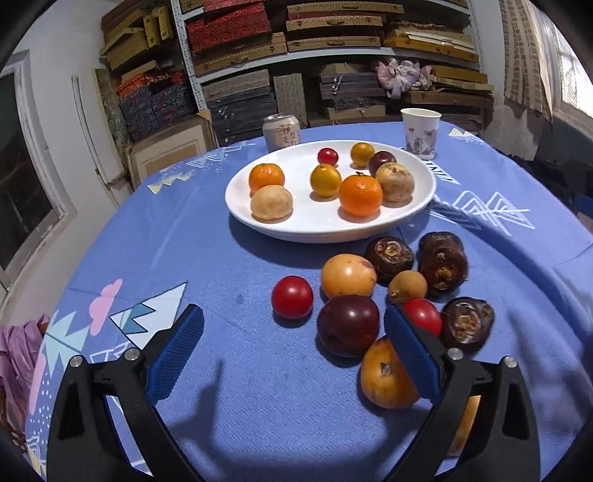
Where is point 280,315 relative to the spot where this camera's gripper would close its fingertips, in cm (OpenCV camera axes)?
(-0.9, 1.6, 2.6)

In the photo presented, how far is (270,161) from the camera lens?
0.34 metres

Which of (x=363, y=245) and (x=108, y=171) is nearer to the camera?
(x=363, y=245)

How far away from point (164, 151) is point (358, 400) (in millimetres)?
1473

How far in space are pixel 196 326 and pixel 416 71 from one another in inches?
60.09

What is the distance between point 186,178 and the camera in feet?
1.47

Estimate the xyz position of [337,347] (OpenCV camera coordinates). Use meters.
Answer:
(0.026, 0.060, 0.122)

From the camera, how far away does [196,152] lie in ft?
3.81

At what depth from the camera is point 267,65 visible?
1012 mm

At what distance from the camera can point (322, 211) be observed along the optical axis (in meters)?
0.25

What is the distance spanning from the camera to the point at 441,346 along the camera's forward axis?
0.223 ft

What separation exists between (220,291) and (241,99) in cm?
128.3

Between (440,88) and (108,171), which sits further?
(108,171)

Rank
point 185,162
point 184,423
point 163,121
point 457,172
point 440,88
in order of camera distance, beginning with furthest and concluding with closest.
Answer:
1. point 163,121
2. point 440,88
3. point 185,162
4. point 457,172
5. point 184,423

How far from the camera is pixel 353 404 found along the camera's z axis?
0.356 feet

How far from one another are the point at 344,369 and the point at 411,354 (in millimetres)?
64

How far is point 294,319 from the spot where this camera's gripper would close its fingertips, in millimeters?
39

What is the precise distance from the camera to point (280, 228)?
18.7cm

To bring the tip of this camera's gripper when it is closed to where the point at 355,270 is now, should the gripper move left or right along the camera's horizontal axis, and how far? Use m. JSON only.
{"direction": "right", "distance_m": 0.044}

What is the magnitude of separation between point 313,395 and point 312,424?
20 mm

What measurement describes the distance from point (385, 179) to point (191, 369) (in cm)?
25.2

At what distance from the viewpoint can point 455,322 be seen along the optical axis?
0.11 meters

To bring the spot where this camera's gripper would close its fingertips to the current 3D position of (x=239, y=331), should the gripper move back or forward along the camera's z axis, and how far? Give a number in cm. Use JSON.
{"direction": "forward", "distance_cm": 3.2}

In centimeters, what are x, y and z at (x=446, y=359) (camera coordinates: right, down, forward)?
(5.5, 4.1, 6.0)

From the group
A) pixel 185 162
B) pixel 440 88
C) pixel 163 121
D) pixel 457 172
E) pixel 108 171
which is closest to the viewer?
pixel 457 172

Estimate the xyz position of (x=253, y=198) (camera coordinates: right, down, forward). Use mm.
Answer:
(-43, -49, 242)
